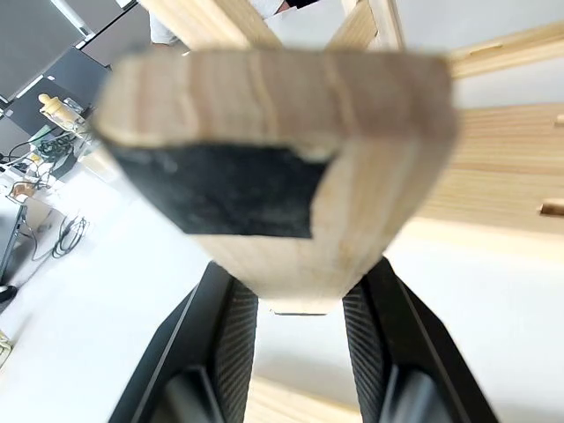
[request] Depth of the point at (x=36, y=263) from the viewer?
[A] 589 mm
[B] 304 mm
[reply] [A]
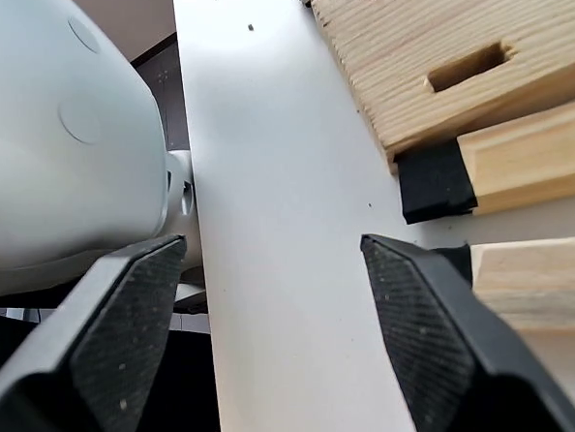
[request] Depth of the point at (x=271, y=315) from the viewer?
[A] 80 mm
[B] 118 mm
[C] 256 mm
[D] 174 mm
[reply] [D]
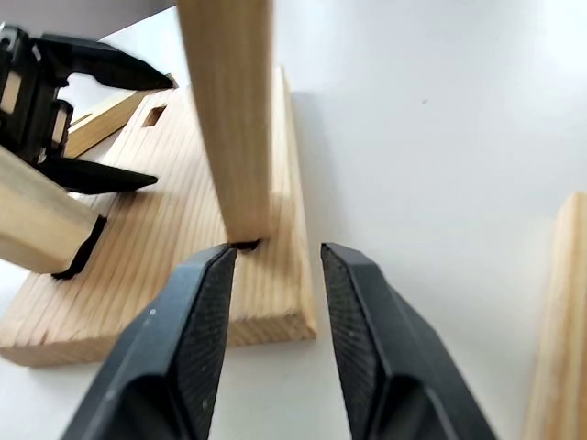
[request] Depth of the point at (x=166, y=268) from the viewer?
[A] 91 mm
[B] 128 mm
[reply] [B]
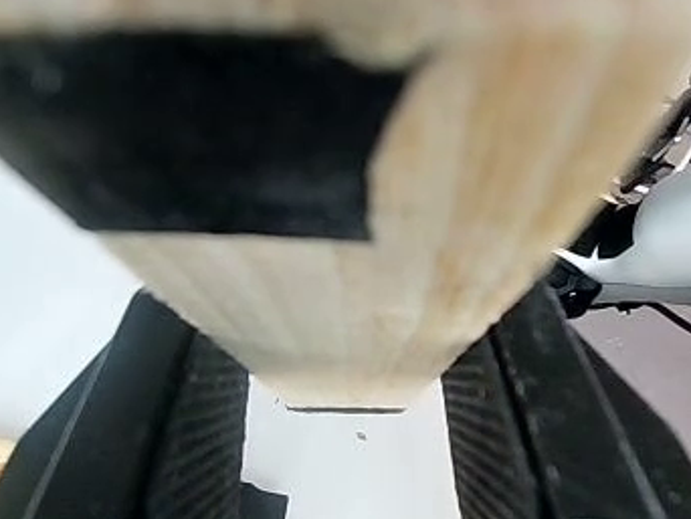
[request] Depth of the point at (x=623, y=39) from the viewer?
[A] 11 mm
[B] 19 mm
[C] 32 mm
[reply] [C]
